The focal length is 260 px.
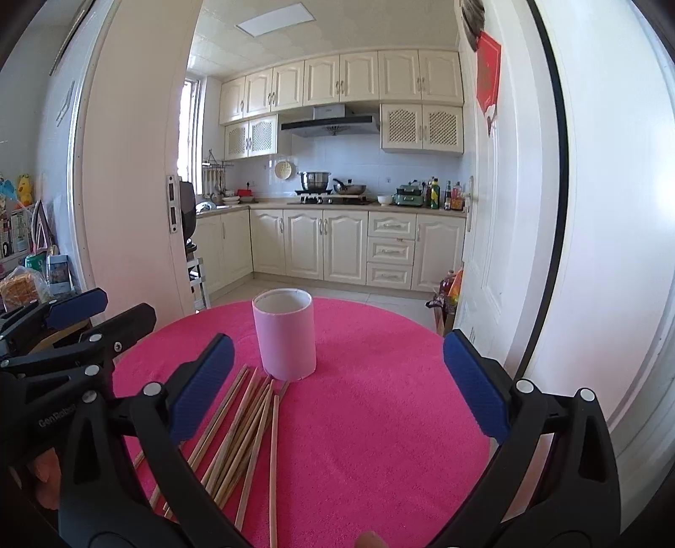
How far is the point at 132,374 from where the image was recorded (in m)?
0.277

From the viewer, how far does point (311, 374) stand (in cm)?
34.1

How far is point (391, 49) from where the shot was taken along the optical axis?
176.9cm

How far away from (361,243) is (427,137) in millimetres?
1135

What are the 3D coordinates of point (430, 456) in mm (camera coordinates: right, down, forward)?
(93, 202, 199)

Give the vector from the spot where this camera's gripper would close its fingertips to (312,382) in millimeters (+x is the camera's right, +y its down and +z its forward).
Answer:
(-37, 129, 196)

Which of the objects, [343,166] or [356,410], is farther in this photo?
[343,166]

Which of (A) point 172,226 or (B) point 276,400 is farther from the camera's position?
(A) point 172,226

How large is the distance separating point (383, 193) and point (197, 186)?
2.000 metres

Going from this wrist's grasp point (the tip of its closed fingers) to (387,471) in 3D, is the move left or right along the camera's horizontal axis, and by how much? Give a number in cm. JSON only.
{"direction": "right", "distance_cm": 4.6}

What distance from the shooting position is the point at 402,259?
2.164 m

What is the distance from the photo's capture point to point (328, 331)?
0.459 meters

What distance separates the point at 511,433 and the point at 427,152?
2525 mm

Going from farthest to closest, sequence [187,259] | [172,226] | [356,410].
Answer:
[187,259] → [172,226] → [356,410]

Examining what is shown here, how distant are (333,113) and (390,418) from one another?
2.471 meters

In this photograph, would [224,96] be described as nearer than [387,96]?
No

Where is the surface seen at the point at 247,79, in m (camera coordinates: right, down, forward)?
(-1.027, -2.016, 2.260)

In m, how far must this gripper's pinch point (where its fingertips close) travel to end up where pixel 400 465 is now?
0.190

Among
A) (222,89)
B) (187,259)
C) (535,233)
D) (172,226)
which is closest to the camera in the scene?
(535,233)

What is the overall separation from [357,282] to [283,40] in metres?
2.356

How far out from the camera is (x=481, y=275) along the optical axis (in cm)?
80.1

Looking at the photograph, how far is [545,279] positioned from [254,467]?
1.666 ft

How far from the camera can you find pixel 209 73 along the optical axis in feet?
6.808

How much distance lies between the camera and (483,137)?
765 mm

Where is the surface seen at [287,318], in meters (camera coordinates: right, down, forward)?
(-0.062, 0.069, 0.301)

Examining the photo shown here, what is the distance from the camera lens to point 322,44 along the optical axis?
5.805 ft

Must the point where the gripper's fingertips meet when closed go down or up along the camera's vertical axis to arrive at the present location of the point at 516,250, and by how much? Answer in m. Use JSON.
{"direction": "up", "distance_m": 0.057}
